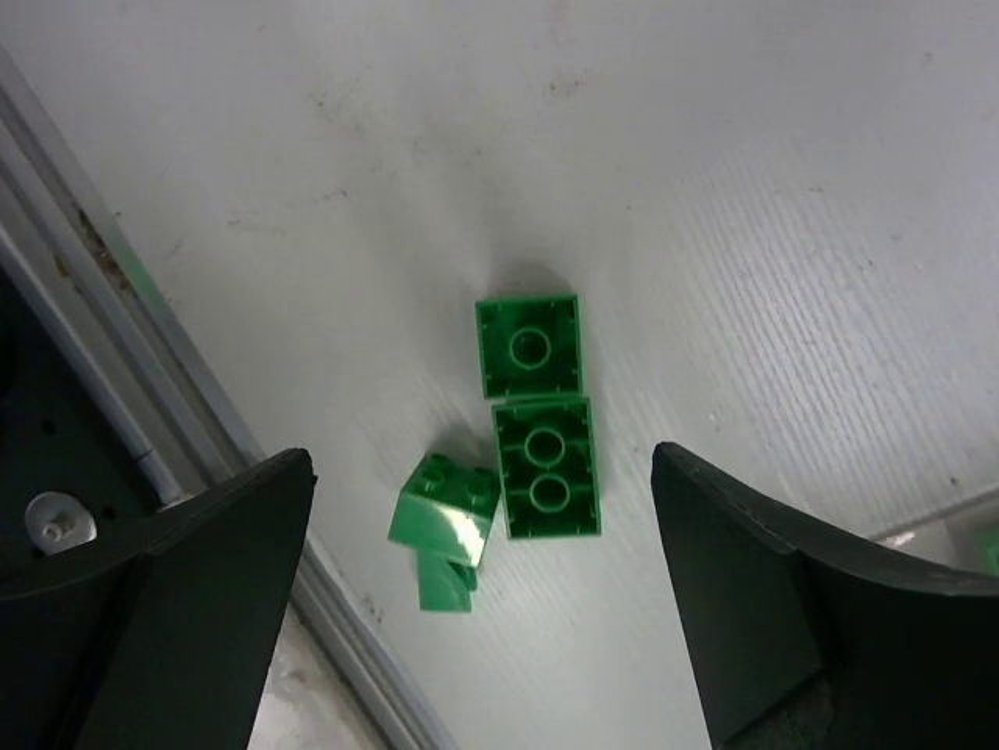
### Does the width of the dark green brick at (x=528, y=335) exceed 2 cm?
yes

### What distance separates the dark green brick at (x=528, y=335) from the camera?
7.6 in

